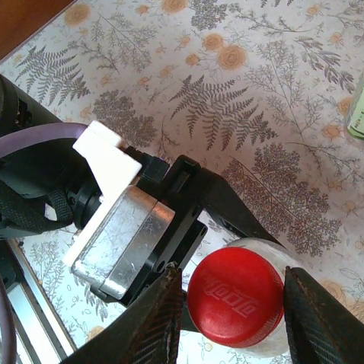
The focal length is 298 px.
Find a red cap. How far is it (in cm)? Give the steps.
Pixel: (237, 291)
Edge pixels: (235, 247), (235, 346)
Size in pixels = 346 - 247 = 99 px
True size ≈ 3.0 cm
Distance from the camera = focal length * true size / size in pixels = 298 * 3.0 / 99 = 9.0 cm
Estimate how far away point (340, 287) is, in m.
0.309
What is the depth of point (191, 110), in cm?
40.1
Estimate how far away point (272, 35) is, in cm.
41.2
